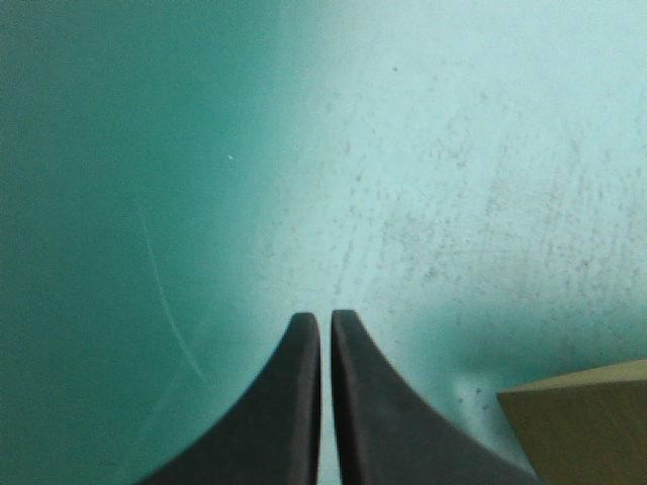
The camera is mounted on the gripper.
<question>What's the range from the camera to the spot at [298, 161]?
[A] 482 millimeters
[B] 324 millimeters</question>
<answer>B</answer>
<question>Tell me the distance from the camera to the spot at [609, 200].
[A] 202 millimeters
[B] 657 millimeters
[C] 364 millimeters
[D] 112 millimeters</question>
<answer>C</answer>
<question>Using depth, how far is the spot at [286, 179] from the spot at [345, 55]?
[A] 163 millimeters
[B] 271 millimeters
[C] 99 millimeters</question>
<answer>C</answer>
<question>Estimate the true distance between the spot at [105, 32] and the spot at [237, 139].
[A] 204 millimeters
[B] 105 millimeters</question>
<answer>B</answer>
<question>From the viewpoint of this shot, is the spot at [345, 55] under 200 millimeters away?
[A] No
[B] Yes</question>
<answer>A</answer>
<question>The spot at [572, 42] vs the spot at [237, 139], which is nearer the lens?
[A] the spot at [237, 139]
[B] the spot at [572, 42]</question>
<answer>A</answer>
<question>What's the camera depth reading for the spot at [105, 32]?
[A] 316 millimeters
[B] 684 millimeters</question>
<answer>A</answer>
